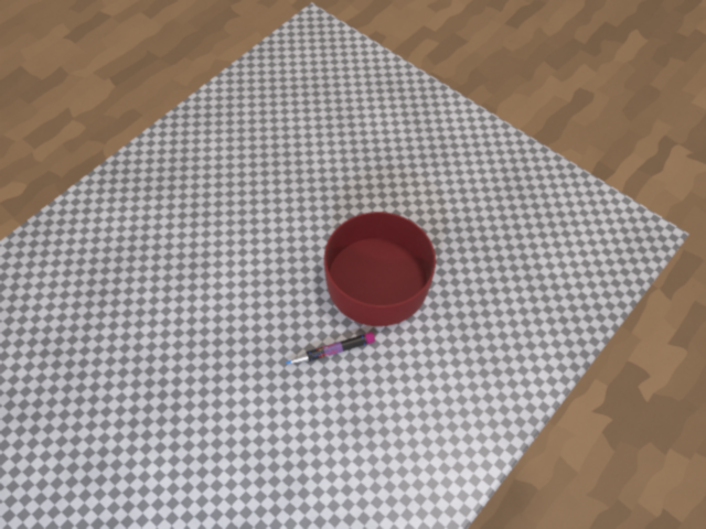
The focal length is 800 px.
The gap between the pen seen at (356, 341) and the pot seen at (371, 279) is 0.4 inches.
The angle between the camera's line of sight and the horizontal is 59°.
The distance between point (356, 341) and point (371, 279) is 3.0 inches.
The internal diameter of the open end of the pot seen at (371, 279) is 4.1 inches.
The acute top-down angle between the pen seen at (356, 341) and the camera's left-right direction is 19°.
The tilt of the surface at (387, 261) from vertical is 90°.
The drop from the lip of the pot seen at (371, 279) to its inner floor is 1.7 inches.
